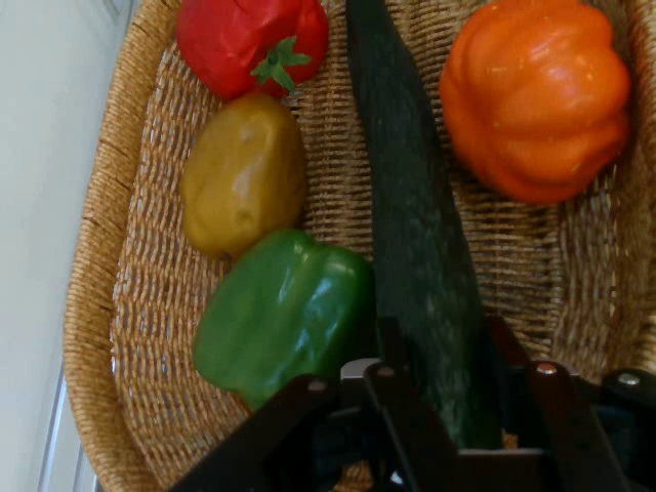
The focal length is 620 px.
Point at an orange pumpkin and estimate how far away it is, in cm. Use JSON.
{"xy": [535, 97], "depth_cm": 22.3}
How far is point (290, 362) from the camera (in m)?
0.245
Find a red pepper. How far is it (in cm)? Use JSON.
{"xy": [254, 42], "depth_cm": 31.3}
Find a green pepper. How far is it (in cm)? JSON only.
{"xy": [282, 313], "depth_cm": 25.2}
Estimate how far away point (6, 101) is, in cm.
42.5
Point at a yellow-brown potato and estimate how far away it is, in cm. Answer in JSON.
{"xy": [244, 174], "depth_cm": 29.5}
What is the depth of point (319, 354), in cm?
24.7
